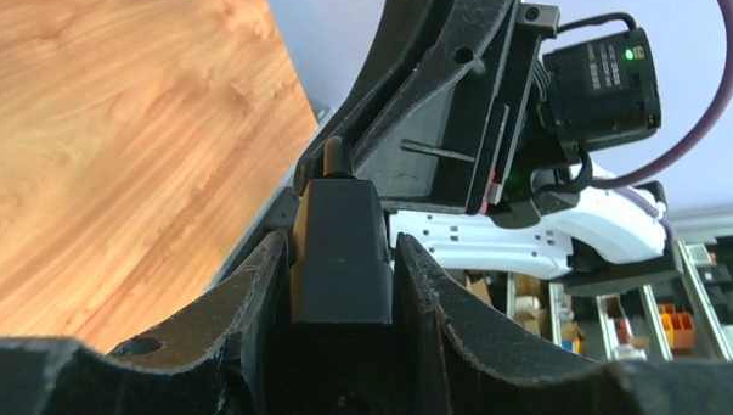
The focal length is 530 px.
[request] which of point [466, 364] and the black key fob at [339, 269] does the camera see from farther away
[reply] When point [466, 364] and the black key fob at [339, 269] are compared by camera distance, the farther is the black key fob at [339, 269].
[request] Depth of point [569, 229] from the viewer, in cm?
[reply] The camera sees point [569, 229] at a depth of 45.8cm.
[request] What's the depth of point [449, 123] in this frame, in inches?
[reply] Point [449, 123] appears at a camera distance of 8.8in.
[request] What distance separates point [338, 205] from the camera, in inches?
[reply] Measured from the camera, point [338, 205] is 4.8in away.
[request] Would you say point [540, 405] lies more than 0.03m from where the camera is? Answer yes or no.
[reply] Yes.
